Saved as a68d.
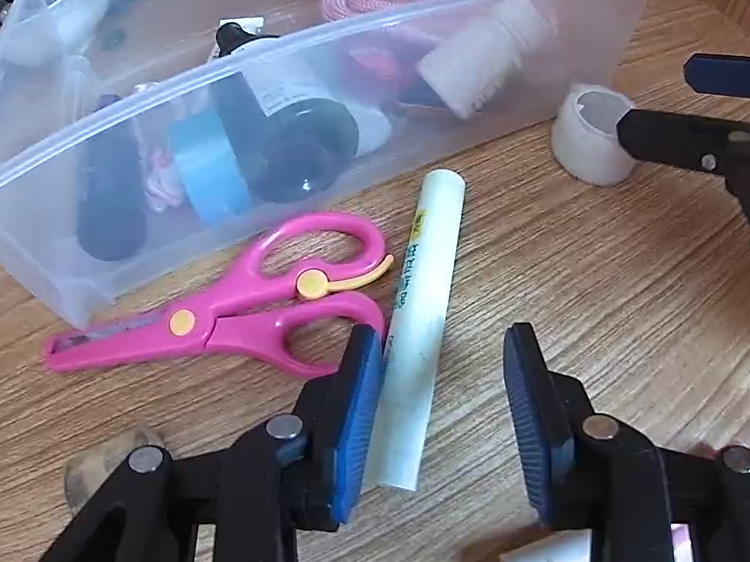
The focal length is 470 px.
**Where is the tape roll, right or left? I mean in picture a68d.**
right

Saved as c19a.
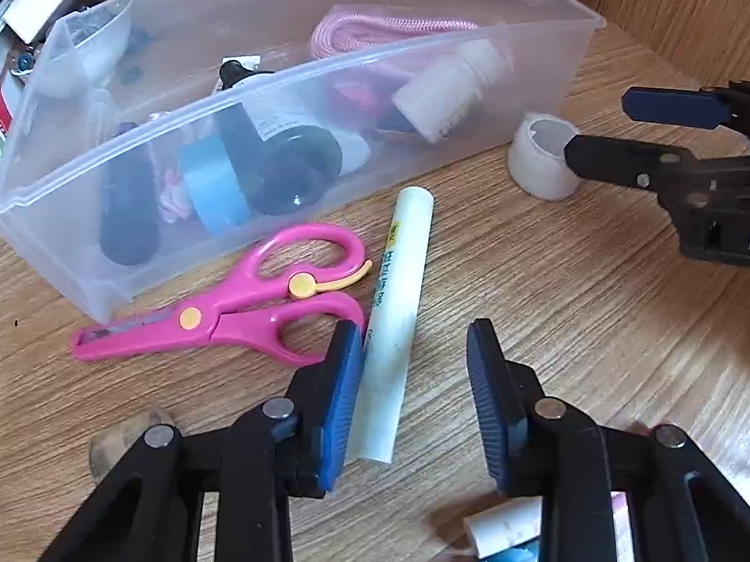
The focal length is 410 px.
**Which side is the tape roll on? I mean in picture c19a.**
right

